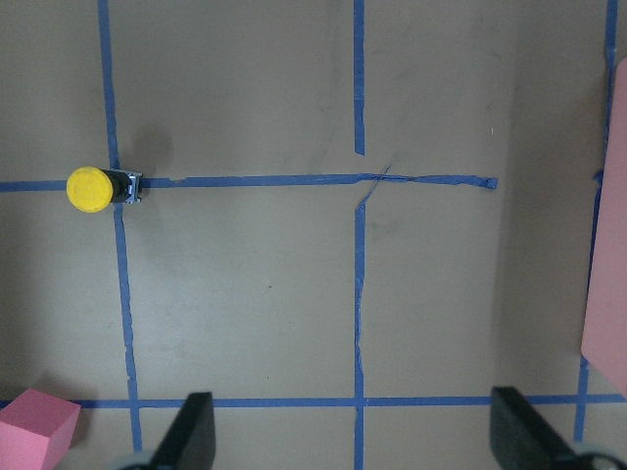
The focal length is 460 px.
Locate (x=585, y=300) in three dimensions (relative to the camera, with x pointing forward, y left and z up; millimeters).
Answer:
(462, -276, -65)

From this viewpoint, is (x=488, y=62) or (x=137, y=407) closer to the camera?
(x=488, y=62)

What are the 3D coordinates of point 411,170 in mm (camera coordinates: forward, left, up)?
(445, -95, 64)

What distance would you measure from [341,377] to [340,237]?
0.150 m

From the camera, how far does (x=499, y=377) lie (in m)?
0.477

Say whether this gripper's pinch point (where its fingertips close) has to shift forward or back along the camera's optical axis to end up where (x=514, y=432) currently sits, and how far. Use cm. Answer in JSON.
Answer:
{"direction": "back", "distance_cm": 3.3}

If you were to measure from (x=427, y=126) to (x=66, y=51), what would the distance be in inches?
13.91

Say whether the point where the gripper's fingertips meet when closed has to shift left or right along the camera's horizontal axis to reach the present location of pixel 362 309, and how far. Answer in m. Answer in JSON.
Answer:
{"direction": "right", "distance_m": 0.037}

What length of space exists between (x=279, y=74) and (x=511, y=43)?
21.9 cm

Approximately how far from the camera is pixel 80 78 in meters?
0.436

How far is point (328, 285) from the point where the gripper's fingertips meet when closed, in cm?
30.5

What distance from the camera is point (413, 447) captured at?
1.615ft

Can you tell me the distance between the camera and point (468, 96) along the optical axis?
432mm

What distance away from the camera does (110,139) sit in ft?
1.458

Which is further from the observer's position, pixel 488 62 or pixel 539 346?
pixel 539 346

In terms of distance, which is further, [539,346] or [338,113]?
[539,346]

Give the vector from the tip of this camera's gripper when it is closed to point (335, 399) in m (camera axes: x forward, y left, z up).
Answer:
(0.325, -0.010, -0.116)

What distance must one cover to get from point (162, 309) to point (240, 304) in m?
0.082

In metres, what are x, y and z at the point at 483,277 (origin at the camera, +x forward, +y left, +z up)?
(0.461, -0.171, -0.042)

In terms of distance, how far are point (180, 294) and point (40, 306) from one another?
0.493 ft

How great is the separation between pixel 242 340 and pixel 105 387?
159 mm

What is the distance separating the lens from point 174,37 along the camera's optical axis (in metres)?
0.428

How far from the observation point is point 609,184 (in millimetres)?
430

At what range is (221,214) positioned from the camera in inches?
17.93

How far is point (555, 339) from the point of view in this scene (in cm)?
47.0
